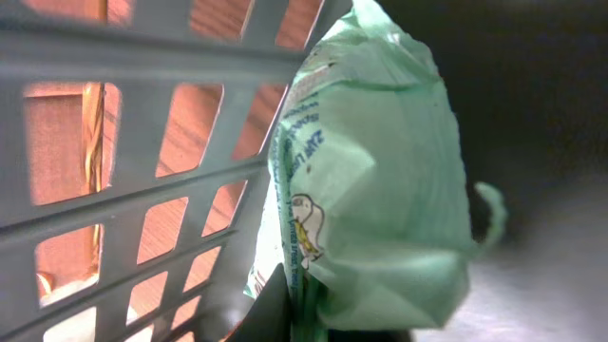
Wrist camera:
Report the depth value at point 208,293. Reply in plain English.
Looking through the camera, point 208,293 is about 5.8 inches away.
How much distance lies between point 457,51 and point 237,54, point to point? Reply in plain English.
Point 457,51 and point 237,54 are 2.2 inches apart.
What's the distance to point 237,54 from the camera position? Reply in plain English.
The camera's distance to point 237,54 comes out to 2.6 inches.
Camera distance of point 56,308? Reply in plain English.
The camera's distance to point 56,308 comes out to 3.0 inches.
How far away does point 577,143 sit from the point where this was shot? Reply in plain English.
From the lens, point 577,143 is about 2.8 inches away.
What is the direct line distance between point 56,308 and point 490,311? Reply in plain English.
The distance separating point 56,308 and point 490,311 is roughly 4.7 inches.
Depth to point 572,255, please. Reply in plain English.
The estimated depth of point 572,255 from the camera is 3.1 inches.
